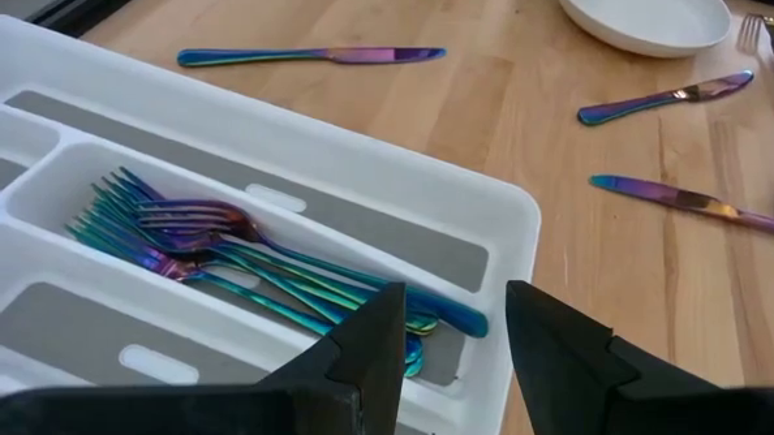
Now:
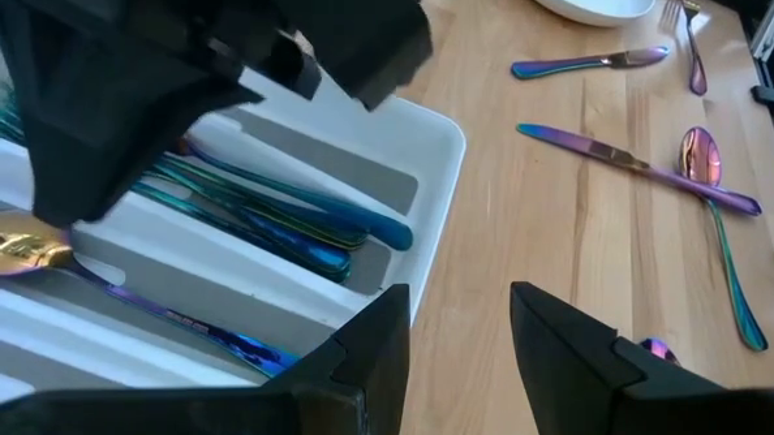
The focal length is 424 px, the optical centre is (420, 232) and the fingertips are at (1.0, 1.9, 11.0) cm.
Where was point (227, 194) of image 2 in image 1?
[294, 281]
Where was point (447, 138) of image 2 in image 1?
[514, 201]
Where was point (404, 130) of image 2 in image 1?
[465, 194]
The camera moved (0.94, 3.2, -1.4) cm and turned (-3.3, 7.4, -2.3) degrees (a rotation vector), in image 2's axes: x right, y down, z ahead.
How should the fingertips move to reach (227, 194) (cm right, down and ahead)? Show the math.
Same point in image 1: (294, 281)
Lens distortion: small
With the camera's turn undone = (294, 281) rotated by (3.3, -7.4, 2.3) degrees = (231, 252)
Disparity in y = 252 - 194 = 58 px
Pixels from centre = 252 - 232 = 20 px
Depth = (focal length * move down - pixels from centre * move ahead) / disparity = (424 * 3.2 - 20 * (-1.4)) / 58 = (1356.8 - (-28)) / 58 = 1384.8 / 58 = 23.9 cm
Right of the camera = (x - centre x) * depth / focal length = (227 - 420) * 23.9 / 424 = -10.9 cm
Down from the camera = (y - centre y) * depth / focal length = (194 - 232) * 23.9 / 424 = -2.1 cm
Offset = (right, down, depth) - fingertips = (-10.9, -2.1, 23.9) - (1.0, 1.9, 11.0) = (-11.9, -4.0, 12.9) cm
Between the fingers? no
